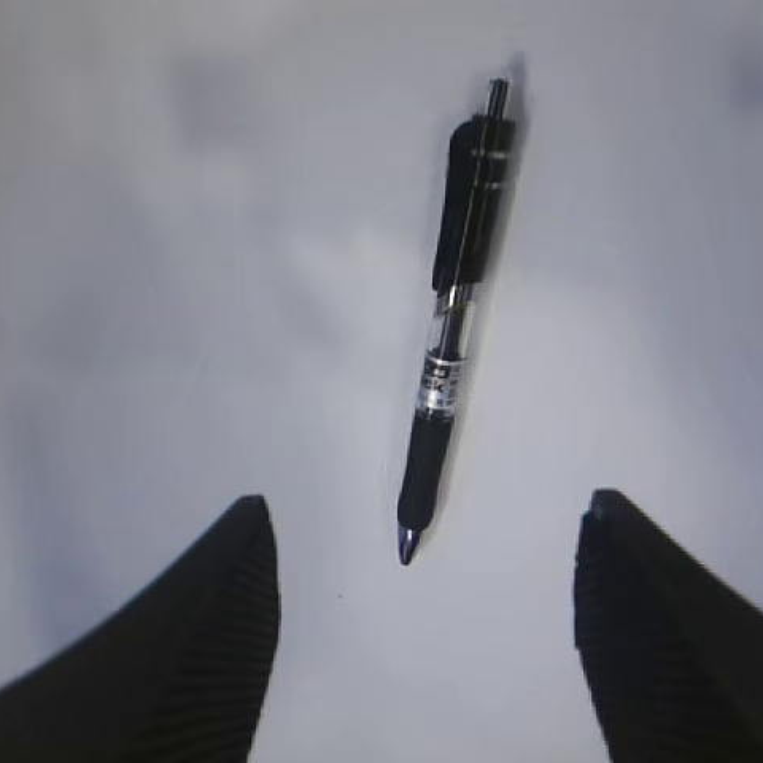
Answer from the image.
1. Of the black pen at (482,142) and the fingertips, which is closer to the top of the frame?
The black pen at (482,142) is nearer the top of the frame than the fingertips.
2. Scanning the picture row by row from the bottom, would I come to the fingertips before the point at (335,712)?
No.
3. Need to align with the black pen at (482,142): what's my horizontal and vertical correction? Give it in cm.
Go 1.8 centimetres right and 3.9 centimetres up.
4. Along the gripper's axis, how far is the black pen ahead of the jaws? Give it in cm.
Estimated 10.2 centimetres.
